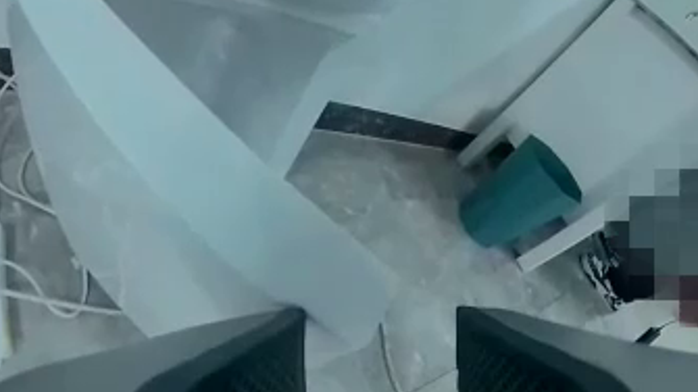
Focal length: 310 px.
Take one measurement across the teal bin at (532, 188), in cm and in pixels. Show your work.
True span ≈ 18.5 cm
Opposite edges: (492, 175), (542, 225)
Span in pixels = √((542 − 492)² + (225 − 175)²) = 71 px
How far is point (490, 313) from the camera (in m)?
0.088
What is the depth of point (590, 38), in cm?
79.1
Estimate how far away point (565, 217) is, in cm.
84.3
